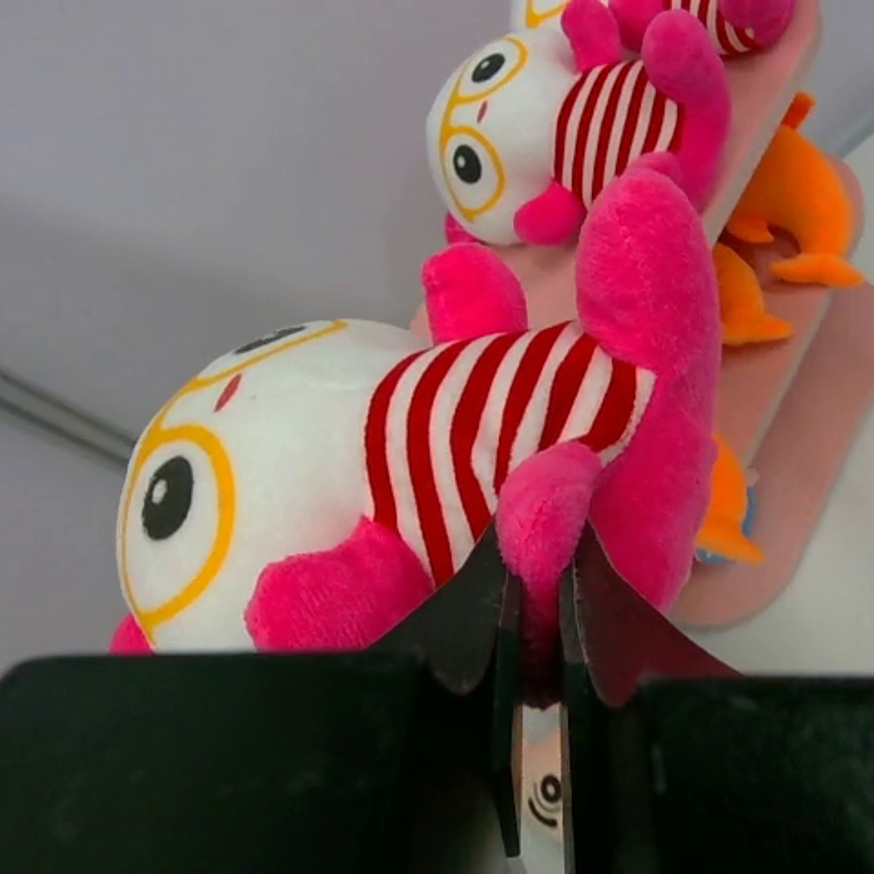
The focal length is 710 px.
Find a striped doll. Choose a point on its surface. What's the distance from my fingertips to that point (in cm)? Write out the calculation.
Where the fingertips would meet: pixel (541, 530), depth ~ 14.9 cm
Striped doll: pixel (547, 117), depth ~ 38.2 cm
Forward = object depth - fingertip depth = 38.2 - 14.9 = 23.3 cm
Right of the fingertips ~ 0.4 cm
Down from the fingertips ~ -19.2 cm
Straight-line distance = sqrt(forward**2 + right**2 + down**2) = sqrt(23.3**2 + 0.4**2 + (-19.2)**2) = 30.2 cm
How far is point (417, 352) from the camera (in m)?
0.18
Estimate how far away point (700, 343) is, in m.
0.15
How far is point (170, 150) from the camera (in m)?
0.56
